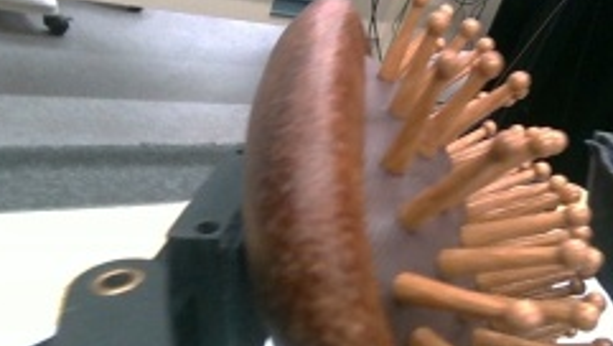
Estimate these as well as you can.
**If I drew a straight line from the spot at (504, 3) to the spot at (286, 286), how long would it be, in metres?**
1.33

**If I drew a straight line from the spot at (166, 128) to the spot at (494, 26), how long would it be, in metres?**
0.86

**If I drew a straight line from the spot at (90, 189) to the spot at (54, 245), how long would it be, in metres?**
0.96

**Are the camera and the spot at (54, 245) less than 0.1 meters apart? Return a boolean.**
false

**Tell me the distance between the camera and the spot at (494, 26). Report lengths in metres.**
1.28

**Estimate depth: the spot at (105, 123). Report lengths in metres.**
1.41

